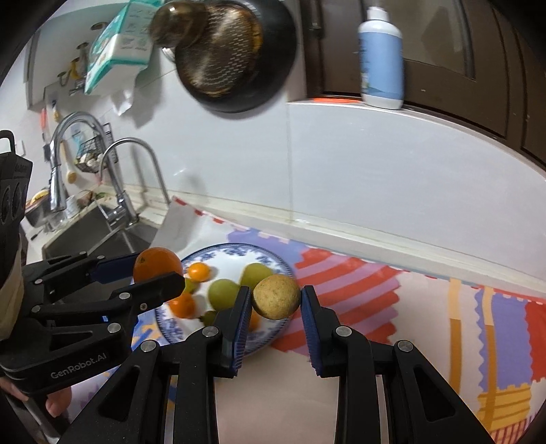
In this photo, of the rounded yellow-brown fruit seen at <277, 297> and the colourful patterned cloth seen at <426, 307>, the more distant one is the colourful patterned cloth.
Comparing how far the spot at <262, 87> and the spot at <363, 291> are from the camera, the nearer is the spot at <262, 87>.
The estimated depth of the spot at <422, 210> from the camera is 0.257 meters.
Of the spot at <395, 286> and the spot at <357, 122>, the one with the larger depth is the spot at <395, 286>.
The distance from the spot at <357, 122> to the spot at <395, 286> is 0.254 meters.
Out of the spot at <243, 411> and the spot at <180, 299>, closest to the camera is the spot at <243, 411>.
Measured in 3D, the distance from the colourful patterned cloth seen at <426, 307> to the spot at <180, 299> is 0.365 meters.
